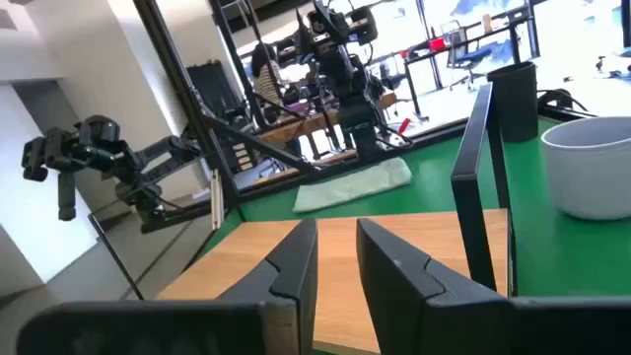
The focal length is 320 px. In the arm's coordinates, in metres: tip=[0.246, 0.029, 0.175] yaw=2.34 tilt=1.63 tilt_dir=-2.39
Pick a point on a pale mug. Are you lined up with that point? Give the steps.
Pale mug: at (592, 162)
Where the gripper would land if it went straight down: below the picture
Gap right in the picture ≈ 0.243 m
Gap up in the picture ≈ 0.211 m
Picture right, in the arm's axes = (cos(yaw), sin(yaw)) = (cos(2.34), sin(2.34)) = (-0.696, 0.718)
Picture up, in the arm's axes = (-sin(yaw), cos(yaw)) = (-0.718, -0.696)
Move = gap right × picture right + gap up × picture up = 0.243 × (-0.696, 0.718) + 0.211 × (-0.718, -0.696) = (-0.321, 0.028) m
New position = tip + move = (0.246, 0.029) + (-0.321, 0.028) = (-0.075, 0.057) m
Length of the move = √((-0.321)² + 0.028²) = 0.322 m
Lined up (within 0.02 m)? 0.322 ≥ 0.02, so no
